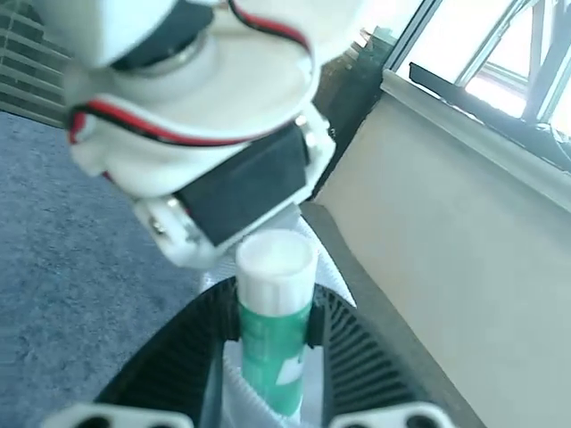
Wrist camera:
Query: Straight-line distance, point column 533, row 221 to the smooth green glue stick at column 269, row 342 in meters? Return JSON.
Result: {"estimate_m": 0.493}
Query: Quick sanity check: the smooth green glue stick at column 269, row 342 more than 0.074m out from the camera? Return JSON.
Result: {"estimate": true}
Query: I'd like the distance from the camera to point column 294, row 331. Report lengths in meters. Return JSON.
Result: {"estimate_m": 0.112}
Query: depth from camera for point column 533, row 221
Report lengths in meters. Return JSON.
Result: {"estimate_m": 0.501}
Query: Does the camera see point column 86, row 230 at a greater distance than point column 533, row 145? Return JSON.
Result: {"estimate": false}
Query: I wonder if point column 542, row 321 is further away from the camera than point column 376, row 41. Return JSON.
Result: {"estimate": false}
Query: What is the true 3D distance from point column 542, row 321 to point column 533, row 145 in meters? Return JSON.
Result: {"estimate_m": 0.214}
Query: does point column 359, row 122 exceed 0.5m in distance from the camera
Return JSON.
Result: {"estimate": true}
